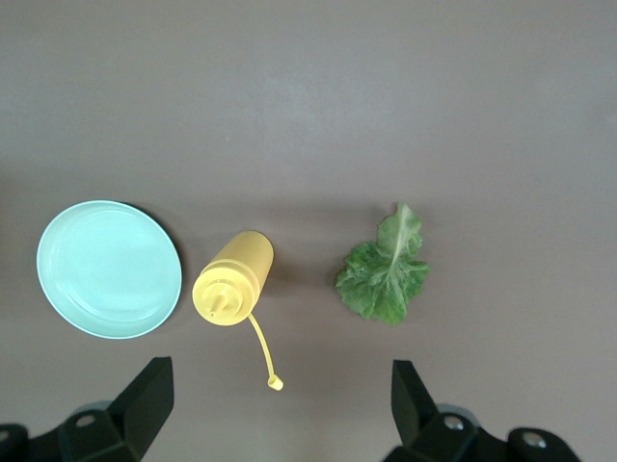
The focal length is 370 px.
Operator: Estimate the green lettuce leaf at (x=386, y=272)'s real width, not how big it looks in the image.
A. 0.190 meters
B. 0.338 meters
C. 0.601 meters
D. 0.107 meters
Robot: D.
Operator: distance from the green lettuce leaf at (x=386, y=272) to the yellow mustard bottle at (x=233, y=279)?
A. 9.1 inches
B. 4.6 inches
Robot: A.
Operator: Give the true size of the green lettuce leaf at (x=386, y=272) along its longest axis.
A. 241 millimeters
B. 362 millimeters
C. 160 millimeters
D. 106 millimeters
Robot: C.
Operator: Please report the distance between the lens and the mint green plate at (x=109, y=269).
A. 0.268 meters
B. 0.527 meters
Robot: B.
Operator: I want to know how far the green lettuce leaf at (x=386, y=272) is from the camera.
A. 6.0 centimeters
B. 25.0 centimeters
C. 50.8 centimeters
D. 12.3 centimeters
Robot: C.
